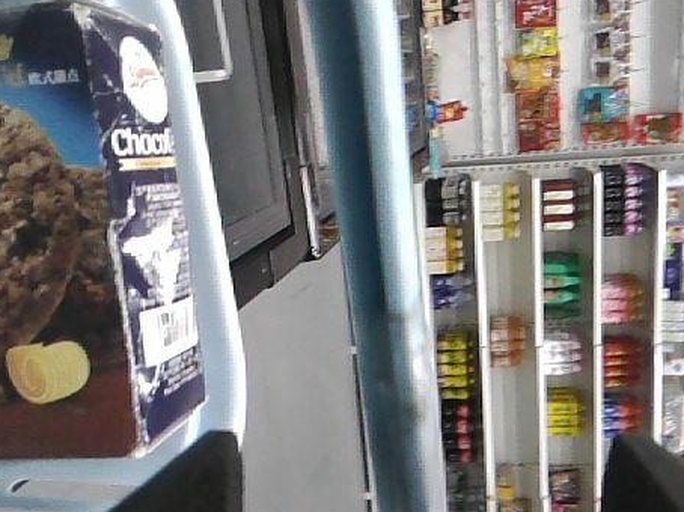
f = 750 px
For alignment with the cookies located at <74, 238>, is a rightward move of the end effector required? True or false? false
Lateral offset direction of the light blue basket located at <220, 344> relative to the TCP: left or right? left
In the wrist cam view, is the cookies located at <74, 238> up or down from where the gripper points, and by how much? I need it in centimeters. 1.2 up
